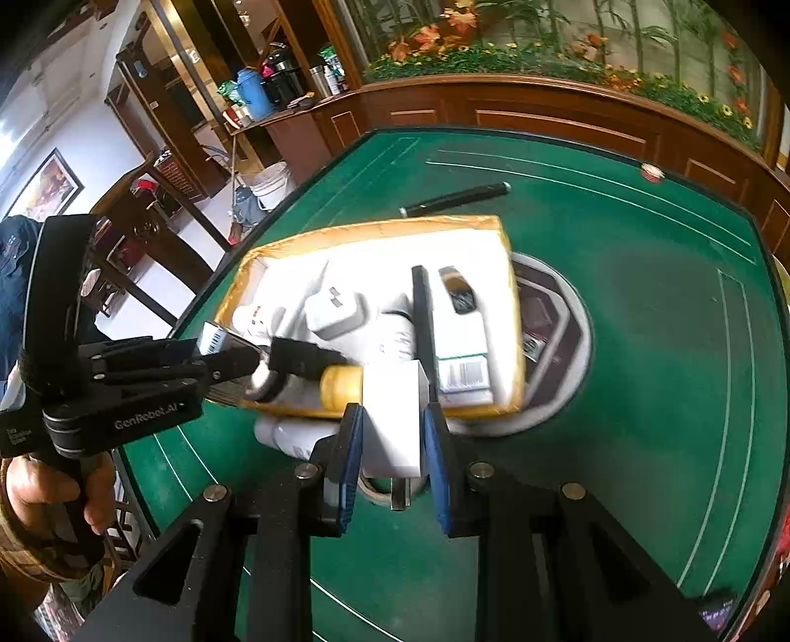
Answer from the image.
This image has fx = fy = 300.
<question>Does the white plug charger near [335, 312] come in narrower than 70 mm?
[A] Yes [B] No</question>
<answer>A</answer>
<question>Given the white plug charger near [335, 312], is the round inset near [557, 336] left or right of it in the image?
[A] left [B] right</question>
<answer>B</answer>
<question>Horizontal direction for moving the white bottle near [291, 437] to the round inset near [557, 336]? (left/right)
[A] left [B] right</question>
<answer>B</answer>
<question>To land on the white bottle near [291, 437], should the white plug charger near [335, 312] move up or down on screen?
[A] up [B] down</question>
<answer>B</answer>
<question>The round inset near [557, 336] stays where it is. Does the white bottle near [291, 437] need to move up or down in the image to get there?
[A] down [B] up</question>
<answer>B</answer>
